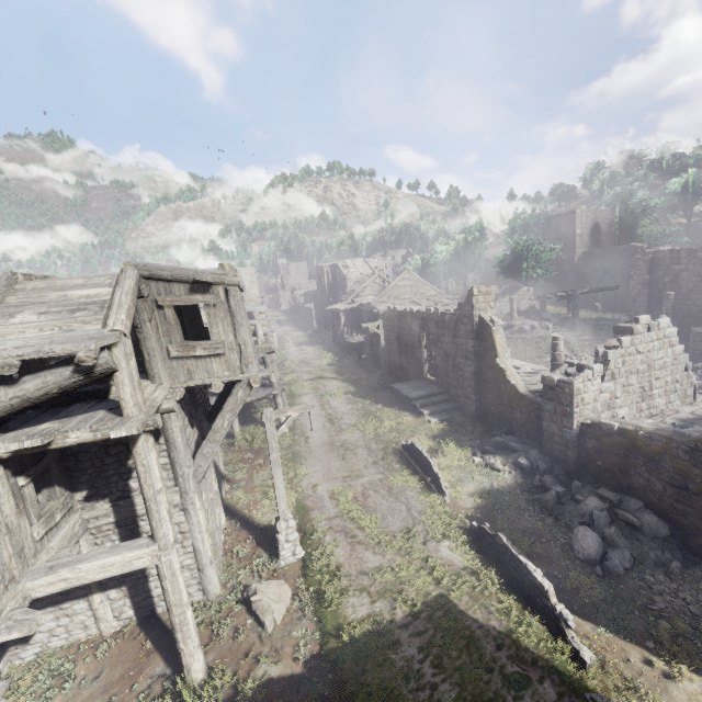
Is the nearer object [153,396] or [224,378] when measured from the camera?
[153,396]

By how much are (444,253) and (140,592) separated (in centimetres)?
4559

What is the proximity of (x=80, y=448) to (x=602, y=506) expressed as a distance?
589 inches

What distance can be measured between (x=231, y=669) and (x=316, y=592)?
2.47 meters

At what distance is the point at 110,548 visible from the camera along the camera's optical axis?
7.18 metres

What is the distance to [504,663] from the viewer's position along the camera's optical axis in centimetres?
769

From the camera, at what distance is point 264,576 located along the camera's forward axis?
1043 centimetres

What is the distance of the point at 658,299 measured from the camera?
27.0 metres

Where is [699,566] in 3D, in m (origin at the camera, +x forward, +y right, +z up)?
(9.63, 9.56, -5.92)

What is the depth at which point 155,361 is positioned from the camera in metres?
8.66

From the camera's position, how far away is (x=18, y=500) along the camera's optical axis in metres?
6.71

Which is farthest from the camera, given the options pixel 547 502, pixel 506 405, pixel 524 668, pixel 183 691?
pixel 506 405

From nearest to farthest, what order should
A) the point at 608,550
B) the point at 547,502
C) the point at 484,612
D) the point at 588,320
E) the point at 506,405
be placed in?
the point at 484,612
the point at 608,550
the point at 547,502
the point at 506,405
the point at 588,320

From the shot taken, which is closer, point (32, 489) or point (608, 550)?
point (32, 489)

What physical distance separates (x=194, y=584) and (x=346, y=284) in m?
46.1

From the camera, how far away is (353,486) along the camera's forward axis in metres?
13.7

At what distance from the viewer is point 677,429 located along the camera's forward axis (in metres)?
9.99

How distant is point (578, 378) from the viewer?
40.6 feet

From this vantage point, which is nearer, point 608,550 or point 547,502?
point 608,550

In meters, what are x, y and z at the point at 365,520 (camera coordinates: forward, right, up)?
(11.80, 0.50, -5.70)

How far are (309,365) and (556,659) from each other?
27.5 metres

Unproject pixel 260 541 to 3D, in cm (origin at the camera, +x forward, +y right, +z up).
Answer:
(1170, -302, -635)

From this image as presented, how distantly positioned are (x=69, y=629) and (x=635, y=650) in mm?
13737
